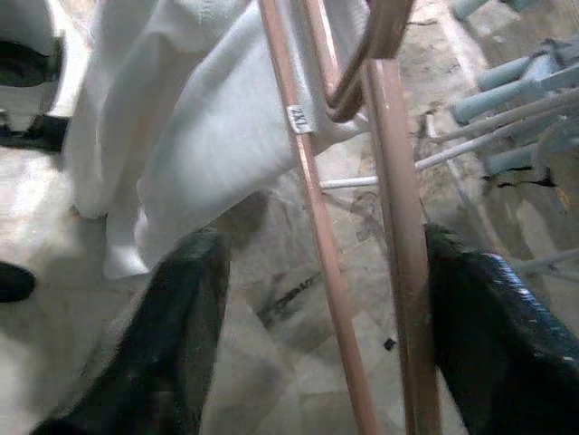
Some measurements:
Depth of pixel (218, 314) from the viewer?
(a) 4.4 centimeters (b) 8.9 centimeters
b
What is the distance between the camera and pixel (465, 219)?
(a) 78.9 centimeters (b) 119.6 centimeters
b
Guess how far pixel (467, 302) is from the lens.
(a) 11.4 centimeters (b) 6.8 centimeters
b
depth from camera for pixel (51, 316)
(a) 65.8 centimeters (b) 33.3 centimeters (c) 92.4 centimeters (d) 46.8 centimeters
a
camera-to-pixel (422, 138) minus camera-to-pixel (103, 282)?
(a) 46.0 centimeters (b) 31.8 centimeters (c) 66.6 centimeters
a
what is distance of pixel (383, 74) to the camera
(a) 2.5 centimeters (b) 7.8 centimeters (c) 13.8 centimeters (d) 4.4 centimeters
b
